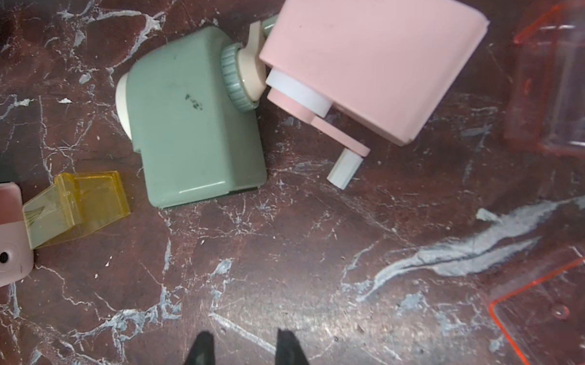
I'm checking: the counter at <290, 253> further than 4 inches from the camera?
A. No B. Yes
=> B
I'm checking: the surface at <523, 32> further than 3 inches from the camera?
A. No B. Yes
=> B
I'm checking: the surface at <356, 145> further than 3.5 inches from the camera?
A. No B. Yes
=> B
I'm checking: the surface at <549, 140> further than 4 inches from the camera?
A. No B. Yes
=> B
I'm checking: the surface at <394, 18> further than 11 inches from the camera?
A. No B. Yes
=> A
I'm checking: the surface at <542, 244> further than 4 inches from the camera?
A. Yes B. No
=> A
